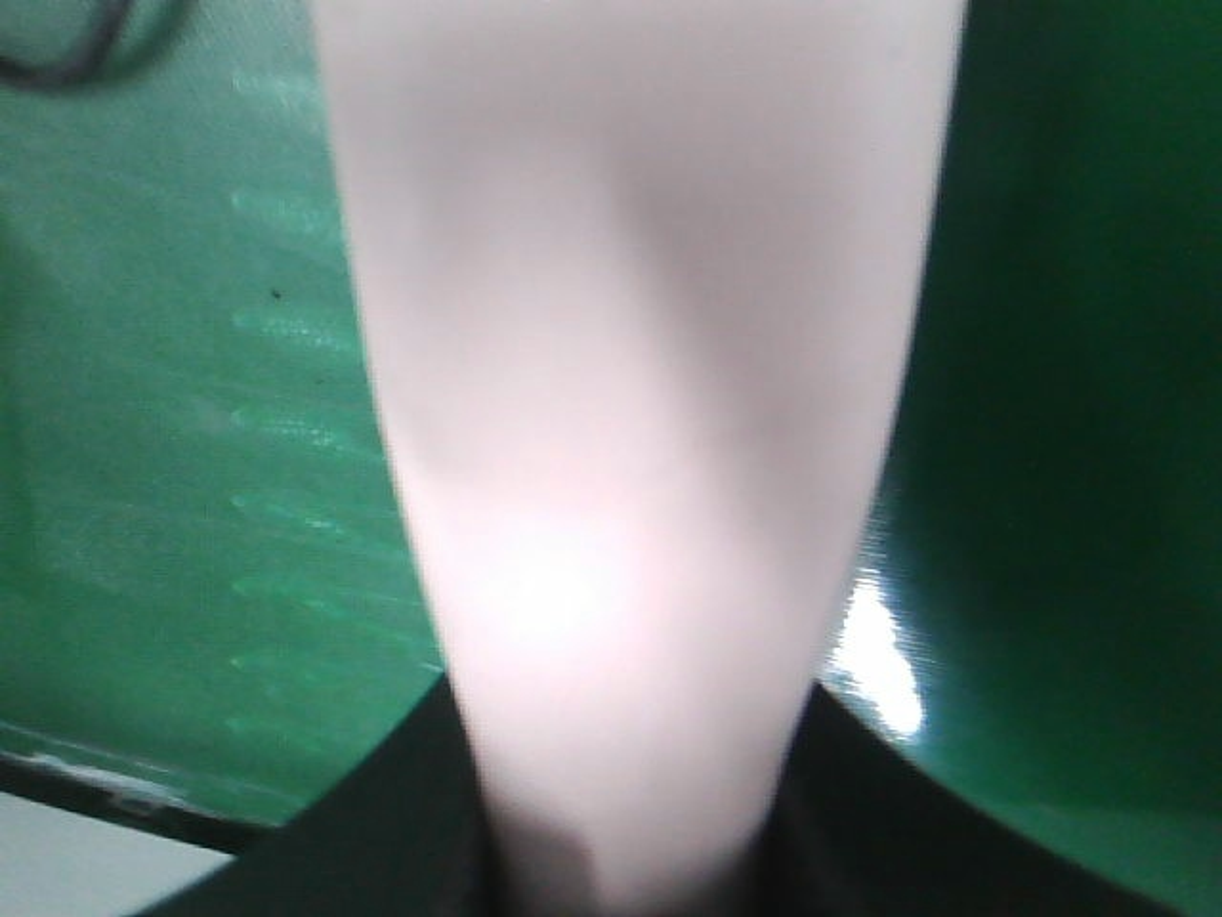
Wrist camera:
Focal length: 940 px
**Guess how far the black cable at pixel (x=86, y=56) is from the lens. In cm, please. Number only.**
15.0

